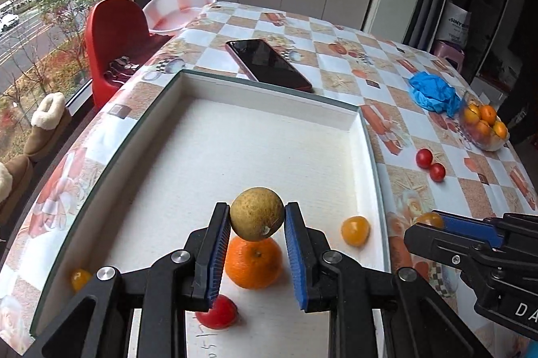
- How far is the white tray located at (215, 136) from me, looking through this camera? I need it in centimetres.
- About 24.6 cm
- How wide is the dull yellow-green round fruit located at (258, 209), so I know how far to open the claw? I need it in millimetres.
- About 25 mm
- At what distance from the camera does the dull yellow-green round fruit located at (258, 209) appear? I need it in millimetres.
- About 108 mm
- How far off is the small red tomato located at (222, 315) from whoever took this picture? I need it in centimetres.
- About 11.5 cm
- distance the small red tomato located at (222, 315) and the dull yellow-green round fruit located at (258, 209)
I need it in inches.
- About 2.7 in
